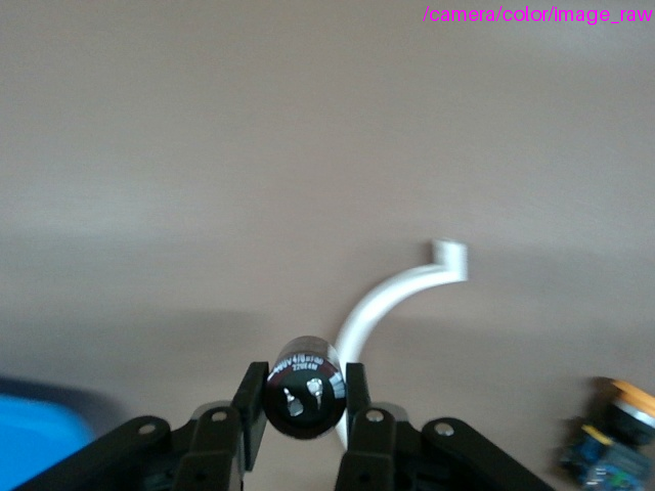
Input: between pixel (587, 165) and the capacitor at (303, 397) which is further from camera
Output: pixel (587, 165)
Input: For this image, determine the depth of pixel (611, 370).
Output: 280 millimetres
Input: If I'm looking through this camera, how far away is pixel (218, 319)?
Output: 276 millimetres
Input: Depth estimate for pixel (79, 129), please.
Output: 272 millimetres
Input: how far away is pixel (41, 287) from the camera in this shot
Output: 273 millimetres
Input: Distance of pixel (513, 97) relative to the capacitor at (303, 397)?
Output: 254 millimetres
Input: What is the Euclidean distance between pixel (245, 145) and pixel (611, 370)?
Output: 304 millimetres
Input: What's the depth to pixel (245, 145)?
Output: 275 millimetres
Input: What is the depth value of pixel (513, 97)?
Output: 278 millimetres
